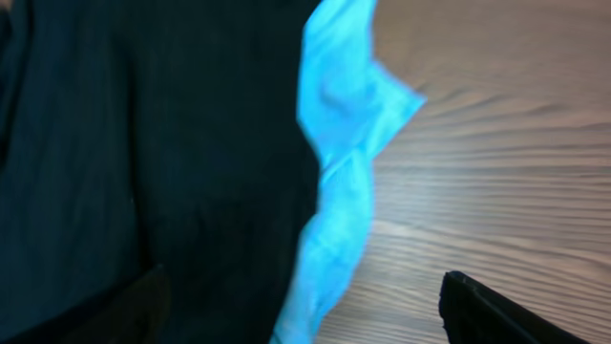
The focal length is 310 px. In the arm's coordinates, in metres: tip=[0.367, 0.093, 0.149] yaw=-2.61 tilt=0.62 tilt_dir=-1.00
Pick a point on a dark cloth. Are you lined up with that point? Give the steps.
Dark cloth: pixel (159, 165)
Where the gripper would land if it went straight down: (310, 249)
Offset right in the picture ≈ -0.113 m
Offset up in the picture ≈ 0.061 m
Picture right, in the arm's axes = (cos(yaw), sin(yaw)) = (cos(-2.61), sin(-2.61)) = (-0.862, -0.507)
Picture up, in the arm's axes = (-sin(yaw), cos(yaw)) = (0.507, -0.862)
Move = offset right · picture right + offset up · picture up = -0.113 · (-0.862, -0.507) + 0.061 · (0.507, -0.862) = (0.128, 0.005) m
Target = tip + move = (0.367, 0.093) + (0.128, 0.005) = (0.495, 0.098) m
Distance to move = √(0.128² + 0.005²) = 0.128 m
Lined up (within 0.02 m)? 0.128 ≥ 0.02, so no
